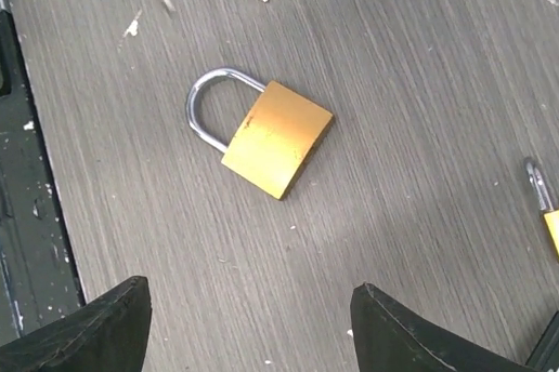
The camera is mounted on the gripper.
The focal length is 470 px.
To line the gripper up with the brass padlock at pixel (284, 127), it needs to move 1.9 cm right.
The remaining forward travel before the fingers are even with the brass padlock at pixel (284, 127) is 16.9 cm.
